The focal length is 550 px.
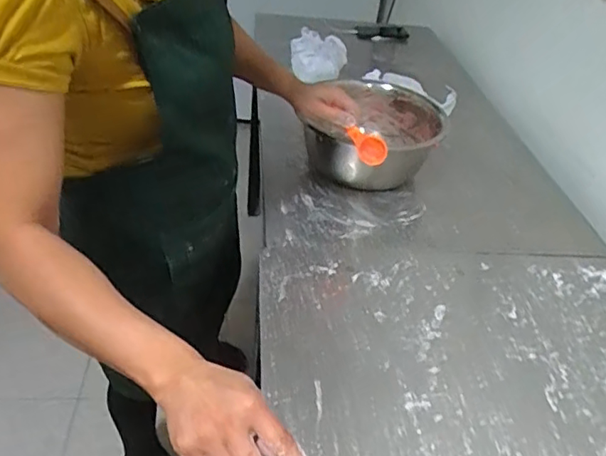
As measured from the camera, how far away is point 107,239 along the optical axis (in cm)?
70.5

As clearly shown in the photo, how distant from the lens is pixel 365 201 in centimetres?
98.4

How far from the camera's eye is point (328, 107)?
2.584ft

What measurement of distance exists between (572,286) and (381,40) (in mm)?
1020

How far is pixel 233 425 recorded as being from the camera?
0.430m

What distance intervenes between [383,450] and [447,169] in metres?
0.577

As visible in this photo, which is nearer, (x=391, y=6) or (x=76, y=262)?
(x=76, y=262)

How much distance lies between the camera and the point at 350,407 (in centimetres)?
64.2

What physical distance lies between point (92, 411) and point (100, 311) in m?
1.075

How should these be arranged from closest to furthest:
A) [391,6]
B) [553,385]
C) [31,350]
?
1. [553,385]
2. [31,350]
3. [391,6]

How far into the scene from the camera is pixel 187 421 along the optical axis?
0.442 metres

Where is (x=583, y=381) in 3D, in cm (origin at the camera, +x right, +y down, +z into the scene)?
(36.5, 19.9, 71.2)

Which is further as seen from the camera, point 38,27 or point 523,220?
point 523,220

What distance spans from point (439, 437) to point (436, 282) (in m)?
0.262

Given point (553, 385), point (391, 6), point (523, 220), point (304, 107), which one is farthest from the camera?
point (391, 6)

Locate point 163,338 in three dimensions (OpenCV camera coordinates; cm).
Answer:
(-12.7, 10.1, 50.1)

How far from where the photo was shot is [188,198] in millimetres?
727

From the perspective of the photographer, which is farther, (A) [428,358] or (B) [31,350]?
(B) [31,350]

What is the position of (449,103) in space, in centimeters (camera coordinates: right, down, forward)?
(32.8, -27.8, 122.7)

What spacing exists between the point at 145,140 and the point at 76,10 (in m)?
0.191

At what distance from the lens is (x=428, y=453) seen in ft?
1.995

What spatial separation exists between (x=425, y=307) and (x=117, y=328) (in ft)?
1.485

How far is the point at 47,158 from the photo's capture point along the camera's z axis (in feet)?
1.658
